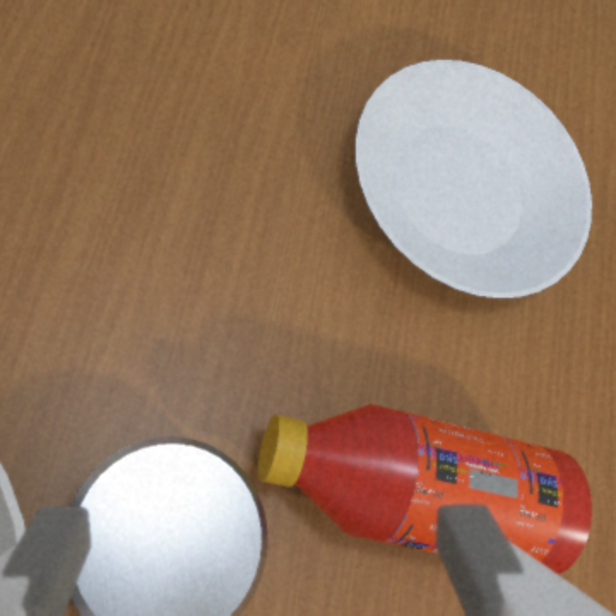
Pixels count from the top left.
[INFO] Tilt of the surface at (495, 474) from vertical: 79°
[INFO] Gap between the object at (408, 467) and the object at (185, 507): 0.4 centimetres
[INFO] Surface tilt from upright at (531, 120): 52°
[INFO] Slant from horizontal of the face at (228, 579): 0°
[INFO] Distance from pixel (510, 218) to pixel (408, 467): 19.7 centimetres
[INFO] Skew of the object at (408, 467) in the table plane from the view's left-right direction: 10°
